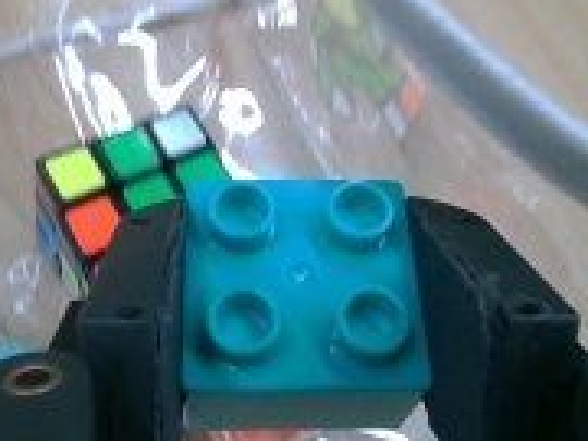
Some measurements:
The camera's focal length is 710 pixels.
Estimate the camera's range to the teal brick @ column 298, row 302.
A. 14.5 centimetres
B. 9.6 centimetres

B.

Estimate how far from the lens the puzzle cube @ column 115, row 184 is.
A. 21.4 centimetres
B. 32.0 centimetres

A.

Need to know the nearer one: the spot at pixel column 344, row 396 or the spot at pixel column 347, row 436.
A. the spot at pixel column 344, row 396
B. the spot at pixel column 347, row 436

A.

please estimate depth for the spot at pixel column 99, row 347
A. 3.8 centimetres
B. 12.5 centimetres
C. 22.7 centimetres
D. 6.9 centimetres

D.

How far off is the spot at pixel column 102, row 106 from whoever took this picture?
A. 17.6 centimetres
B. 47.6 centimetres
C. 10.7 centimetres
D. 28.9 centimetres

D.

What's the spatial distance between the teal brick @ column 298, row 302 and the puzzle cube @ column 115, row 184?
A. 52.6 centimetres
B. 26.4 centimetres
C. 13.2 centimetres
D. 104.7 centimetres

C.

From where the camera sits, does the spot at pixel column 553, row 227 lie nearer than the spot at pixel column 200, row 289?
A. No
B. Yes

A.

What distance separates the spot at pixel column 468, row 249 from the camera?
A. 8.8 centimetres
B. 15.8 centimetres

A.

